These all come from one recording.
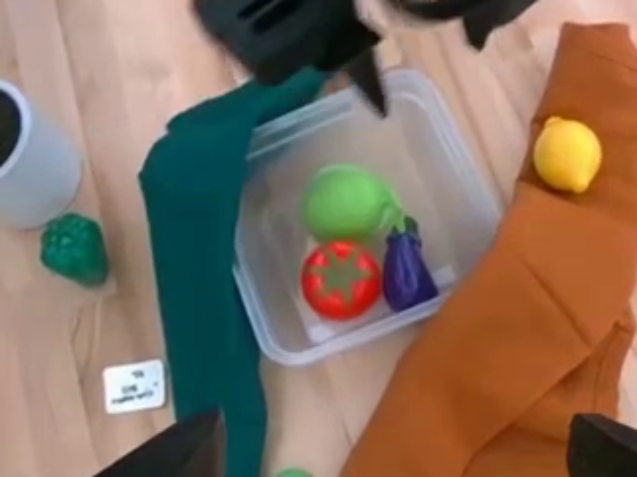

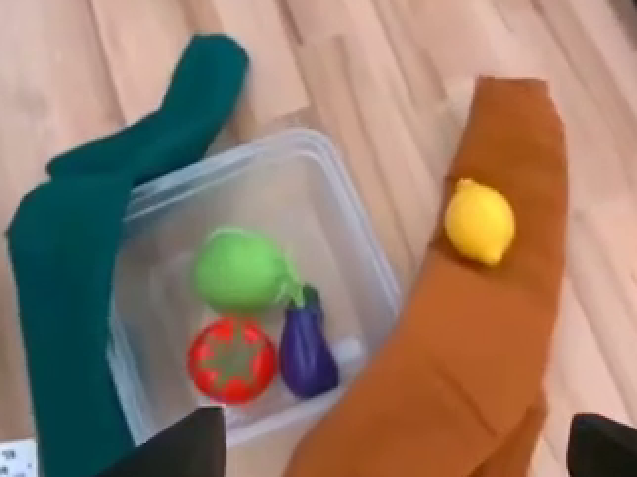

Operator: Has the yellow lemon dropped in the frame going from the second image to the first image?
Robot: no
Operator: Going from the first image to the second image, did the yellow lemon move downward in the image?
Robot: yes
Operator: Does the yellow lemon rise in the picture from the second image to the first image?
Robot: yes
